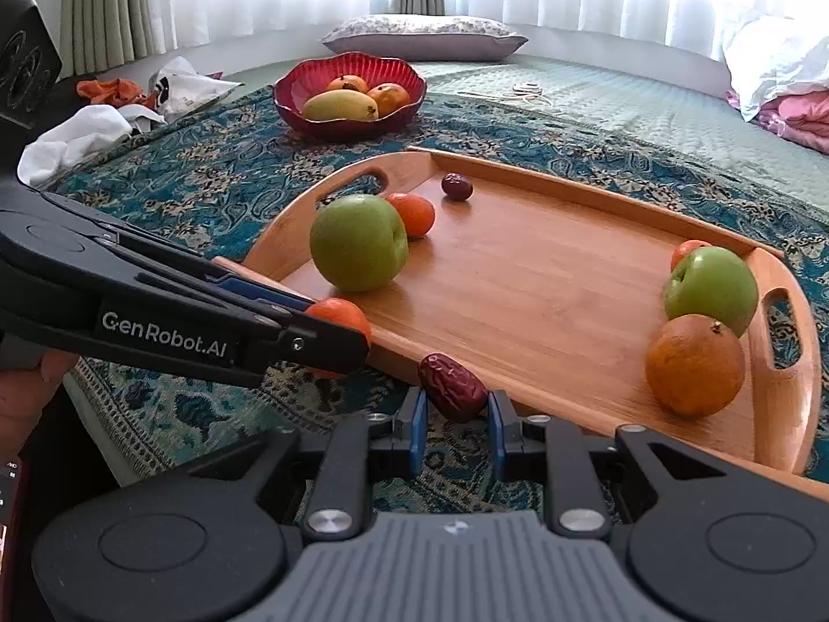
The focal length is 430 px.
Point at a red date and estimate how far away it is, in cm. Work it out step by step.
Location: (453, 387)
Endpoints: (422, 359), (479, 416)
Size in the image = √((479 − 422)² + (416 − 359)²) = 81 px
Real size ≈ 2.9 cm
Distance = focal length × real size ÷ size in the image = 430 × 2.9 ÷ 81 = 15.4 cm
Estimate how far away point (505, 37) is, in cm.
122.0
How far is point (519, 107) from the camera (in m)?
0.667
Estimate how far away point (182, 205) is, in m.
0.376
